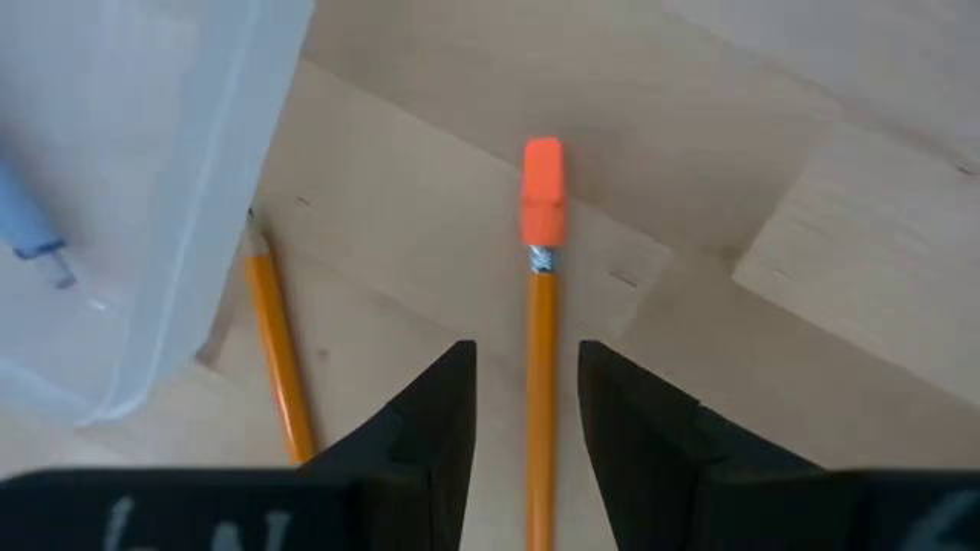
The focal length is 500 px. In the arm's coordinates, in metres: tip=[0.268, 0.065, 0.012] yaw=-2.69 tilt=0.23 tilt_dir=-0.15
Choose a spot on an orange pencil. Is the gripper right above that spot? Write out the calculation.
Orange pencil: at (544, 308)
Where the gripper would land: (544, 330)
Error right in the image ≈ -0.001 m
Error up in the image ≈ 0.006 m
Image right, in the arm's axes = (cos(yaw), sin(yaw)) = (cos(-2.69), sin(-2.69)) = (-0.900, -0.436)
Image up, in the arm's axes = (-sin(yaw), cos(yaw)) = (0.436, -0.900)
Move = error right * image right + error up * image up = -0.001 * (-0.900, -0.436) + 0.006 * (0.436, -0.900) = (0.004, -0.005) m
Target = tip + move = (0.268, 0.065) + (0.004, -0.005) = (0.272, 0.060) m
Distance to move = sqrt(0.004^2 + (-0.005)^2) = 0.006 m
Lined up (within 0.02 m)? 0.006 < 0.02, so yes
